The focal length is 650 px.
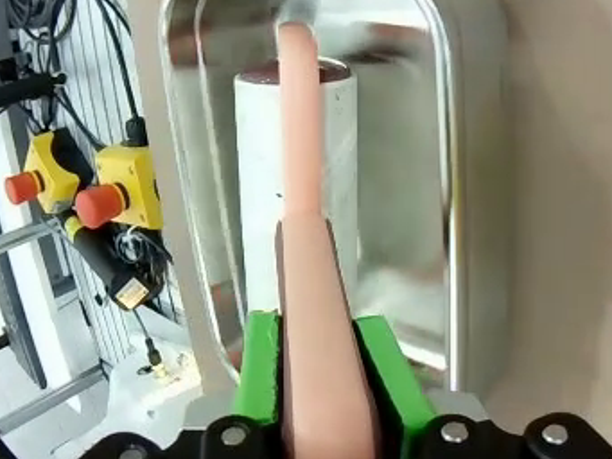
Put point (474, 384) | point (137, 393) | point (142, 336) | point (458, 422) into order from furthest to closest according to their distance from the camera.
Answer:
point (142, 336) → point (137, 393) → point (474, 384) → point (458, 422)

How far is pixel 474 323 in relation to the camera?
205mm

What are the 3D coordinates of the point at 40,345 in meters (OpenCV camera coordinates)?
(-0.479, 0.212, 1.098)

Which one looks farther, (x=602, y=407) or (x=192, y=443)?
(x=602, y=407)

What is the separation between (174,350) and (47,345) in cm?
43.8

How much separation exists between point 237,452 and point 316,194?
91mm

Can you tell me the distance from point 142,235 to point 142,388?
6.98 inches

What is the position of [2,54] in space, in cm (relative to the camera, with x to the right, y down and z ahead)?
(-42.2, -23.5, 81.0)

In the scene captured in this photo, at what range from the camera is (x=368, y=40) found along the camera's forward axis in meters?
0.24

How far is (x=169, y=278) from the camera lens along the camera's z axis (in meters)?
0.74

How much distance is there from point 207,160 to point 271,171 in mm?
60

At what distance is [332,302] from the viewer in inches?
5.59

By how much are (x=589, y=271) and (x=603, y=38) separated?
81mm

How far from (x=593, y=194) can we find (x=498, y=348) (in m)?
0.07

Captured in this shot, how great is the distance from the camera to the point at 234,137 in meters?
0.27

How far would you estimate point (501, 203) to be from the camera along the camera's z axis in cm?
21.1

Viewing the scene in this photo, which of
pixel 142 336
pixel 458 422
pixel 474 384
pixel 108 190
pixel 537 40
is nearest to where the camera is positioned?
pixel 458 422

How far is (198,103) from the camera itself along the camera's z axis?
25.3 cm

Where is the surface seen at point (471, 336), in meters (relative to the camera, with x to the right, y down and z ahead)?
(0.053, 0.035, 0.204)

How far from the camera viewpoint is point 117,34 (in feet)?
2.07

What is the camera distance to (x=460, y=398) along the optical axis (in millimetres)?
120

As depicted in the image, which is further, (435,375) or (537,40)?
(435,375)
